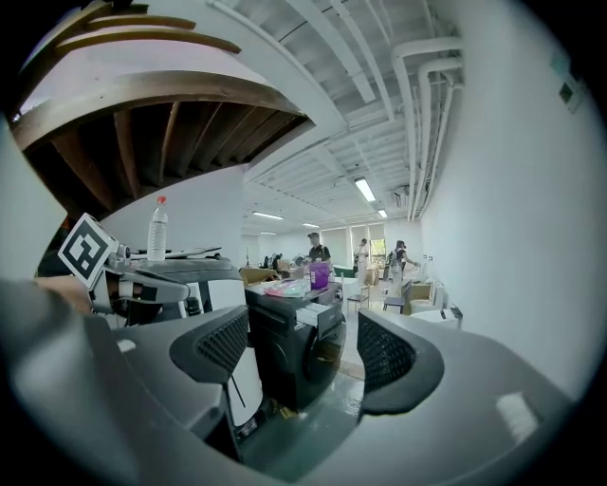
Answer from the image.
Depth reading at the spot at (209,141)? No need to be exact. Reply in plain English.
The distance from the camera to the spot at (209,141) is 1.00m.
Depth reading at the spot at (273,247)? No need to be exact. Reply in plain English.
The distance from the camera to the spot at (273,247) is 5.73m.
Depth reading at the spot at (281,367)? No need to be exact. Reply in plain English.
The distance from the camera to the spot at (281,367) is 0.67m.
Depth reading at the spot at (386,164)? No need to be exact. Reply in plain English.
The distance from the camera to the spot at (386,164) is 2.19m.
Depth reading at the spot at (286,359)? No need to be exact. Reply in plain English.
The distance from the camera to the spot at (286,359) is 0.64m.
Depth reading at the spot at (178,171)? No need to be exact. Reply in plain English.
The distance from the camera to the spot at (178,171) is 1.16m.
